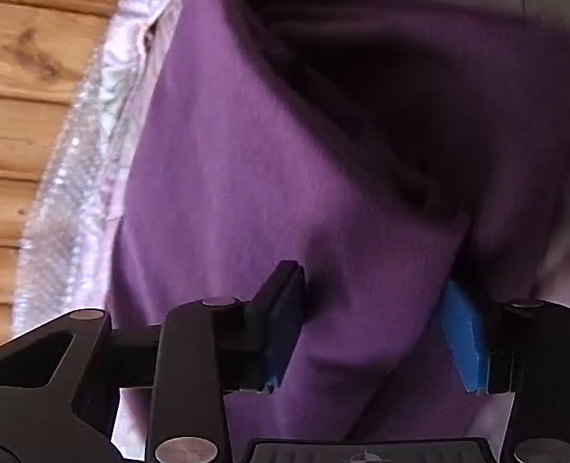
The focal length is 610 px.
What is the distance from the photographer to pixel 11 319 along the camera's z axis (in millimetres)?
623

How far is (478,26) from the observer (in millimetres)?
131

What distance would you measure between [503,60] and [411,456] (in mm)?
99

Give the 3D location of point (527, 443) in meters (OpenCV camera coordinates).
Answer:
(0.026, 0.025, 0.061)

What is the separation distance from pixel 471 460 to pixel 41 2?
443 mm

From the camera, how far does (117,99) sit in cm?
47.0

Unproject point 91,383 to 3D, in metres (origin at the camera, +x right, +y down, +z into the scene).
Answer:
(-0.028, 0.022, 0.081)

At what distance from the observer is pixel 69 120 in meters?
0.48

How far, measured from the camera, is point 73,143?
0.49 m

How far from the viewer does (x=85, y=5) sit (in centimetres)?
41.5

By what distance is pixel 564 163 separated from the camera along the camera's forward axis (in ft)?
0.41

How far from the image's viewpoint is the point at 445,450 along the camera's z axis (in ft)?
0.21

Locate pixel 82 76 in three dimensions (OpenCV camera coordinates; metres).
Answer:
(-0.166, -0.120, 0.457)

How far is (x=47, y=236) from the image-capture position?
54.0cm
